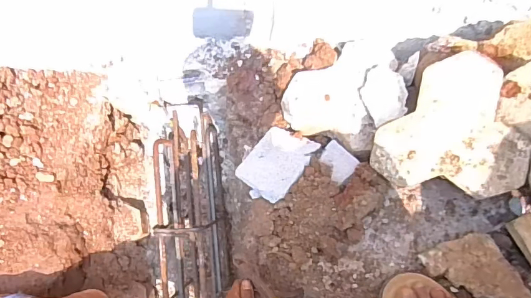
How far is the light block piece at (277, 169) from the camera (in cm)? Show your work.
Edge pixels: (301, 137), (254, 198)
True size ≈ 13.5 cm
Size in the image = √((301 − 254)² + (198 − 137)²) = 77 px
Focal length ≈ 420 px
Depth = focal length × true size / size in the image = 420 × 13.5 / 77 = 73.6 cm
